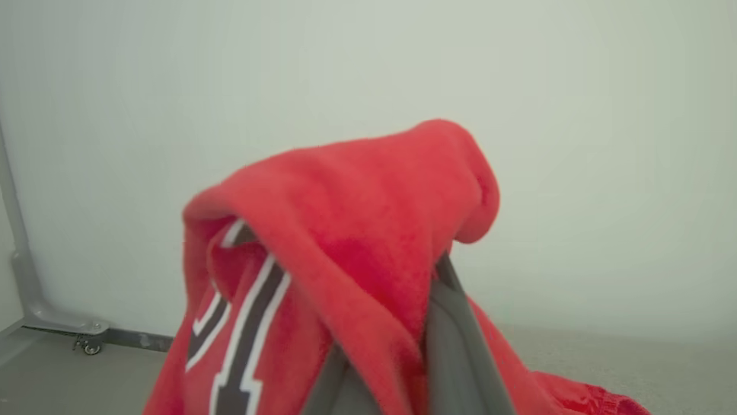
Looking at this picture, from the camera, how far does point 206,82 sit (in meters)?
0.799

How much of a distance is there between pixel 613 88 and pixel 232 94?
70.6cm

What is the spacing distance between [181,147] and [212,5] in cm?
28.3

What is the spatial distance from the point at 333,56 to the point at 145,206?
1.810 feet

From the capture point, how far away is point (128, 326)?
3.300ft

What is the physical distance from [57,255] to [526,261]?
1137mm

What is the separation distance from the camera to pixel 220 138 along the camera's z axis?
2.708 feet

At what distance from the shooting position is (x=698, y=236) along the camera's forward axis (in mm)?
666

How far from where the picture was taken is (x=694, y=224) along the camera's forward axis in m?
0.662

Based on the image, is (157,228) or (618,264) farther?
(157,228)

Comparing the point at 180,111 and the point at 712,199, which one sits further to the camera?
the point at 180,111

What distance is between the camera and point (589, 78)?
2.125 feet

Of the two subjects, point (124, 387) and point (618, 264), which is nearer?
point (618, 264)

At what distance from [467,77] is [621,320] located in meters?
0.595

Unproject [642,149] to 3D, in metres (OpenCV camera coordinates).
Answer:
(0.493, -0.105, 0.654)

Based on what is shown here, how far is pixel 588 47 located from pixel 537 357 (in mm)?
515

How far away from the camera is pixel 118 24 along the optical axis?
80.2 cm

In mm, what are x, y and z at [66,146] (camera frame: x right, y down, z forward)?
(-677, -135, 897)

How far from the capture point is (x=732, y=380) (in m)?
0.443

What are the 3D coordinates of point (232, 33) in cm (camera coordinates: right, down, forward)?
(-25.2, -32.4, 76.2)

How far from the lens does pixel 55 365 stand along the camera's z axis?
0.924 meters
